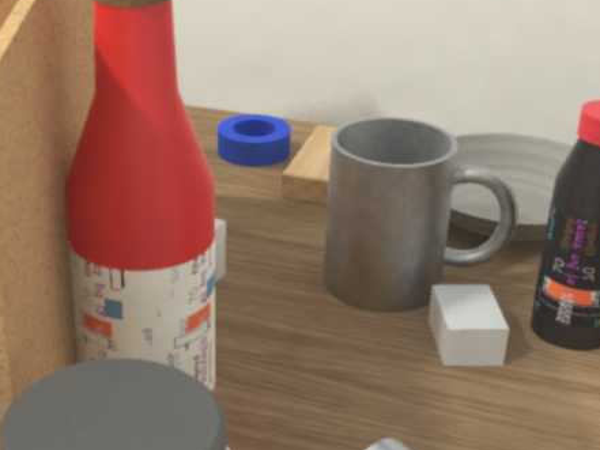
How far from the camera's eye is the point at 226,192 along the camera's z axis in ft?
2.399

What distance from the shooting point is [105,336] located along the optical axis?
0.425 meters

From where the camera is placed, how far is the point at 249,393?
0.531 m

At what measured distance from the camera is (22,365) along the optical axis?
34.1 cm

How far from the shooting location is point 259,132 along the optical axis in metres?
0.802

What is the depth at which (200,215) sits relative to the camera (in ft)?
1.353

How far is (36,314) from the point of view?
0.364 m
